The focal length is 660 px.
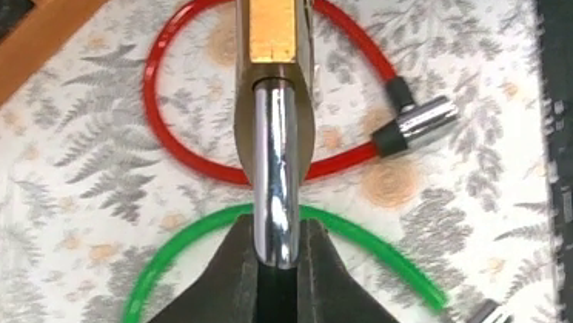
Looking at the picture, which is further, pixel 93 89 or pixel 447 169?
pixel 93 89

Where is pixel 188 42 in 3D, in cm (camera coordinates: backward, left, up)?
(-54.8, 8.1, 9.9)

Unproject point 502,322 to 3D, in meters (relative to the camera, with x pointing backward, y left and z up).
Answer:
(-0.419, -0.137, -0.101)

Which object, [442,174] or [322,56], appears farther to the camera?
[322,56]

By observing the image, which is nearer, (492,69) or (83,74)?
(492,69)

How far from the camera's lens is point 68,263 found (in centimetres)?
50.4

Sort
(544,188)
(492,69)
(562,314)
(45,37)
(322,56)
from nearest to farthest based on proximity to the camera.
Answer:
(562,314) < (544,188) < (492,69) < (322,56) < (45,37)

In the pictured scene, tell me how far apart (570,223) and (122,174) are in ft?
1.079

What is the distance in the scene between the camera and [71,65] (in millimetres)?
564

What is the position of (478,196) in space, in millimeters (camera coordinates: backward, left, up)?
(-459, -133, -24)

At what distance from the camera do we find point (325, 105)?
1.652 feet

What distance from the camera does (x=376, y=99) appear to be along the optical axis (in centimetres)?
49.8

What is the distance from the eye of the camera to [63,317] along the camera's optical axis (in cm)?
49.1

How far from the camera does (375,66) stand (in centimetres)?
49.9

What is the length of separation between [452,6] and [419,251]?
19.4cm

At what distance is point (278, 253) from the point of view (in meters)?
0.115

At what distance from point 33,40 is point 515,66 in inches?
15.12

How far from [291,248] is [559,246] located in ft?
1.212

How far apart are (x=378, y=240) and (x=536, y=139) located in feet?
0.437

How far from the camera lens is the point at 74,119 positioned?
0.546m

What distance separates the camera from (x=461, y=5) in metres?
0.508

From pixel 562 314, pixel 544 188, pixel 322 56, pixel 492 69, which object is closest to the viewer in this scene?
pixel 562 314

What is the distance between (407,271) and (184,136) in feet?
0.660
